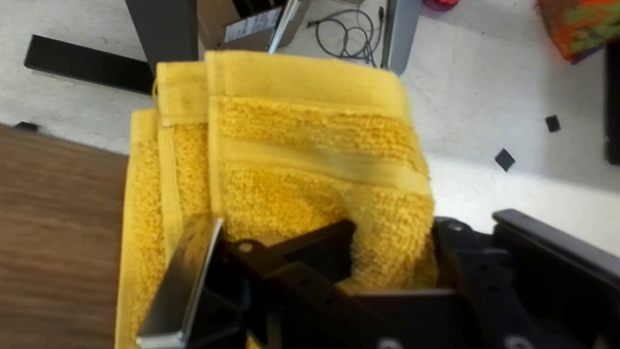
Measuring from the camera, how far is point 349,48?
3.246 ft

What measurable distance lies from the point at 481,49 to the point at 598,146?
54.6 centimetres

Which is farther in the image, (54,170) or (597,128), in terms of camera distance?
(597,128)

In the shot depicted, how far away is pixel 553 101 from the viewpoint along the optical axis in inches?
45.89

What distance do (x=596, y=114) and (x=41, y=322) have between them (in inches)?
61.07

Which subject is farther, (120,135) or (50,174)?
(120,135)

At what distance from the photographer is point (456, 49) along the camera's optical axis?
108.5cm

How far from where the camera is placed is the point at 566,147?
1169 mm

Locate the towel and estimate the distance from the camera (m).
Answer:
[290,203], 0.135 m

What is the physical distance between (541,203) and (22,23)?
151.2 centimetres

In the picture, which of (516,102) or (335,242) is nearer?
(335,242)

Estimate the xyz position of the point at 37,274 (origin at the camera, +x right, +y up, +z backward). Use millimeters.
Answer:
(-117, -43, -154)

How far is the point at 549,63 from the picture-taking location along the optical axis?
117.7cm

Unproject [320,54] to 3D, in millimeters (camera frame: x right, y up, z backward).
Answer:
(30, 327, -964)

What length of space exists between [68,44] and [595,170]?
5.266ft

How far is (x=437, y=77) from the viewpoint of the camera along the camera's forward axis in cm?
106.2

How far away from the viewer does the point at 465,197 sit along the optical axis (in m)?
1.062

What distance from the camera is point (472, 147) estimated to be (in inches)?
42.39
